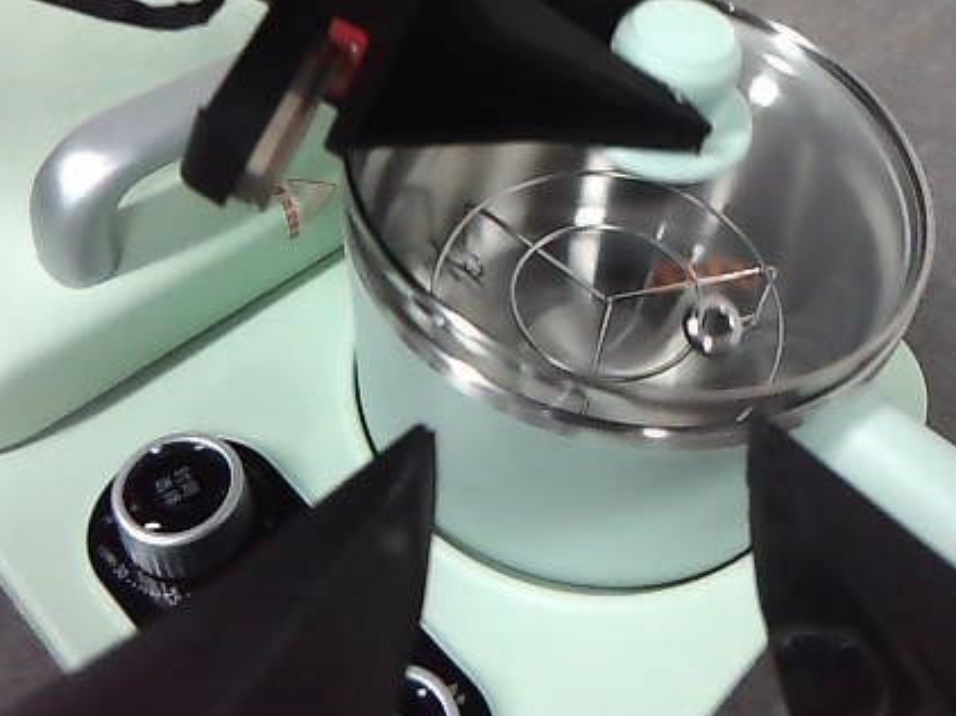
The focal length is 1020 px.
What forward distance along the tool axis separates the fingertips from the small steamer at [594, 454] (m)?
0.089
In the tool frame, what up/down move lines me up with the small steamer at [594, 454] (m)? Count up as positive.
-0.061
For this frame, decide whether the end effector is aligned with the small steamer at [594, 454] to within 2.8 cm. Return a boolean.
false
